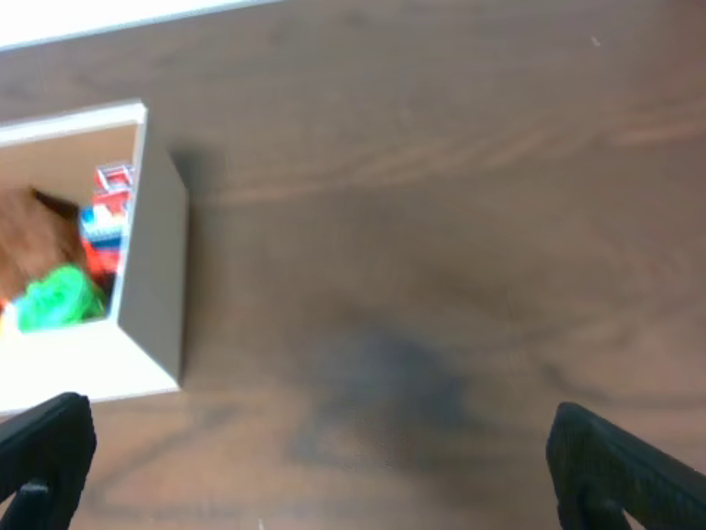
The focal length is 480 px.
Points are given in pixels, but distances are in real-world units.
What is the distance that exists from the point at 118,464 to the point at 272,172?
0.27 m

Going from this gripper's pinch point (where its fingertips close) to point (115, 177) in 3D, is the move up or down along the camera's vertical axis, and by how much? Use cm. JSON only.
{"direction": "up", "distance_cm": 10.2}

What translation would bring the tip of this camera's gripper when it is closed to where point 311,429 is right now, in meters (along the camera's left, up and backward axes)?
(0.019, -0.072, -0.214)

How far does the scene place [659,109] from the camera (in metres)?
0.46

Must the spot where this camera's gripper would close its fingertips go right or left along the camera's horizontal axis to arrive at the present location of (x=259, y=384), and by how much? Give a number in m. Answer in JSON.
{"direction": "left", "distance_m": 0.057}

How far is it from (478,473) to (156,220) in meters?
0.27

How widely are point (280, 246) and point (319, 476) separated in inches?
7.01

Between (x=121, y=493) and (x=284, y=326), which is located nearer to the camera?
(x=121, y=493)

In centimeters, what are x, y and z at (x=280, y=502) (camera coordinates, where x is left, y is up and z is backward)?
(4.4, -14.4, -28.5)

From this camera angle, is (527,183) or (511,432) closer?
(511,432)

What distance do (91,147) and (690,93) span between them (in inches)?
20.99

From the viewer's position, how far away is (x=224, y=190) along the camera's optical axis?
0.42 meters

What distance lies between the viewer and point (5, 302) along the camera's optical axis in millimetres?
313

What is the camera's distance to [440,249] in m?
0.38

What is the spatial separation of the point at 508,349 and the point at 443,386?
0.173ft

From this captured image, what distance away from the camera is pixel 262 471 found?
0.967ft

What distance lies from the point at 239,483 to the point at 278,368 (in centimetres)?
7.7

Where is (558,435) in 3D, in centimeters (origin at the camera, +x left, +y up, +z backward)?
(-4.0, -3.3, -9.6)

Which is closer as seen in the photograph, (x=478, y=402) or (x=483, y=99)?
(x=478, y=402)

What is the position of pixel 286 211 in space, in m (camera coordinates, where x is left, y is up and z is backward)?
(0.058, 0.046, -0.409)

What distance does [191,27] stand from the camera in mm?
575

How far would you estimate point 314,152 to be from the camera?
0.45m

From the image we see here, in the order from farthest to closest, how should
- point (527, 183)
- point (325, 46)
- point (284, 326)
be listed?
point (325, 46) → point (527, 183) → point (284, 326)

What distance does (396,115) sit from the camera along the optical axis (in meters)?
0.47

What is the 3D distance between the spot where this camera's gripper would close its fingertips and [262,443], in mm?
230

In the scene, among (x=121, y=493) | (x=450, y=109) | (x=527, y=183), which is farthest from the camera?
(x=450, y=109)

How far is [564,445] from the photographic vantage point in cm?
9.4
